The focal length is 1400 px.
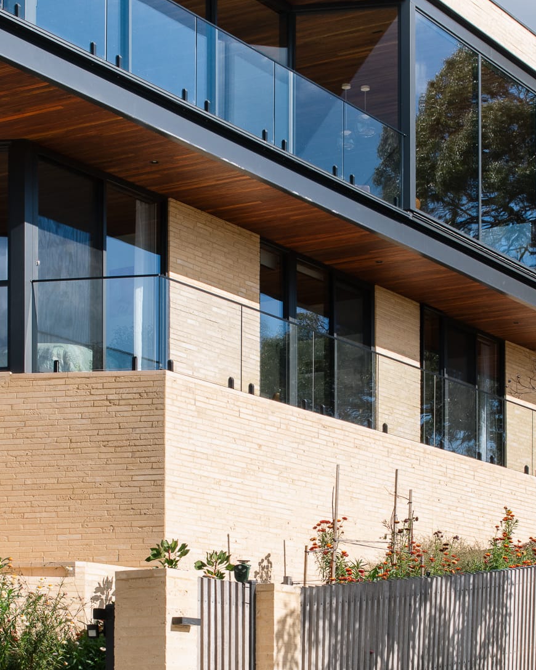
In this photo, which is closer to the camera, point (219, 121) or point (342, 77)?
point (219, 121)

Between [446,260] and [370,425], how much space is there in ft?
11.3

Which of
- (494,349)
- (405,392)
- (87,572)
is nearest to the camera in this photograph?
(87,572)

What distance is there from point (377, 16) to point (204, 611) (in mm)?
12753

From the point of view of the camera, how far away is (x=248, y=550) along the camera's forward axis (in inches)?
662

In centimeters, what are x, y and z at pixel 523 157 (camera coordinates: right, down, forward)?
(449, -312, 2457)

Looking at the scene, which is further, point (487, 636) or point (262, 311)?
point (262, 311)

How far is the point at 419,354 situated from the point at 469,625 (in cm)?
1012

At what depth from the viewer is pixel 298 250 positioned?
21613 millimetres

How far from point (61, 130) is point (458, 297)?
32.2 ft

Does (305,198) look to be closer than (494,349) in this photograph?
Yes

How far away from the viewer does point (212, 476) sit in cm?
1633

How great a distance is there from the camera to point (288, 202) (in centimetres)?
1909

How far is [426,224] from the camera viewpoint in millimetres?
21406

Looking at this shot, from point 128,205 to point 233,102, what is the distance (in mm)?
1962

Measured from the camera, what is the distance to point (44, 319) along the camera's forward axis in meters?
16.3

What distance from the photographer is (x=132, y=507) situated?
1540 cm

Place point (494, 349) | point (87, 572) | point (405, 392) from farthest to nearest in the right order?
point (494, 349) → point (405, 392) → point (87, 572)

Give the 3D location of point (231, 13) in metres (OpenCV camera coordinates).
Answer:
(-0.55, -4.87, 21.15)

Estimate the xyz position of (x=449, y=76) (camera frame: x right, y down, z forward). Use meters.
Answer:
(2.93, -4.17, 22.59)

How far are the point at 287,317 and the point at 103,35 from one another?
6.66 meters

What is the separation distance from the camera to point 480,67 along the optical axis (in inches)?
925

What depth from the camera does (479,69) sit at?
76.9ft
